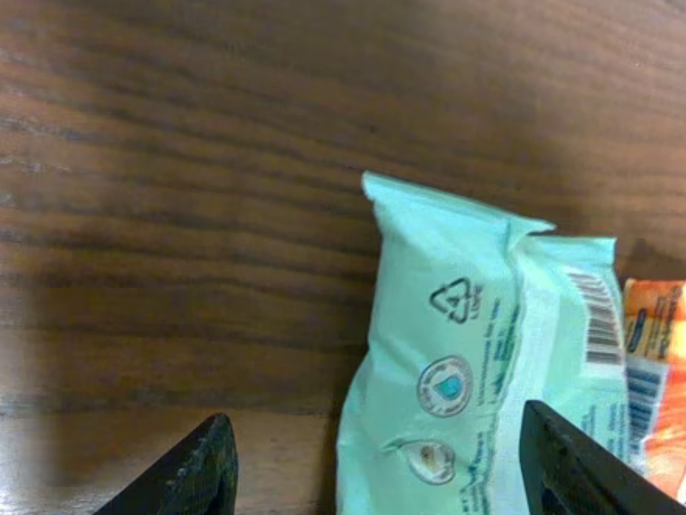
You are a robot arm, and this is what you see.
lateral correction for the small barcode at (x=604, y=352):
right
lateral correction for the green packet:
right
fingertip plane to the green packet:
21 millimetres
the small barcode at (x=604, y=352) offset from fingertips along pointing direction:
33 millimetres
